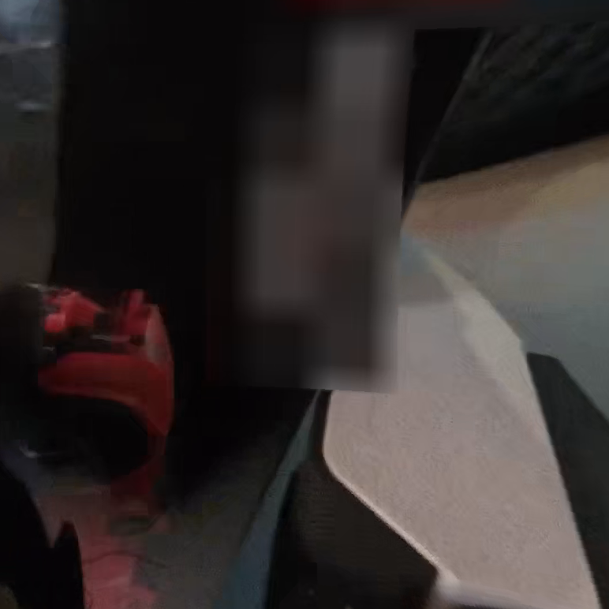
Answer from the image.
Question: Can you see whether point column 577, row 369 or point column 120, row 84 is farther from the camera?
[A] point column 577, row 369 [B] point column 120, row 84
Answer: [A] point column 577, row 369

Question: When you look at this photo, can you tell me which of the two, point column 552, row 58 or point column 87, row 603, is positioned farther away from the camera that took it?
[A] point column 552, row 58 [B] point column 87, row 603
Answer: [A] point column 552, row 58

Question: Camera-to-point column 254, row 465 range?
[A] 0.10 m [B] 0.17 m
Answer: [A] 0.10 m

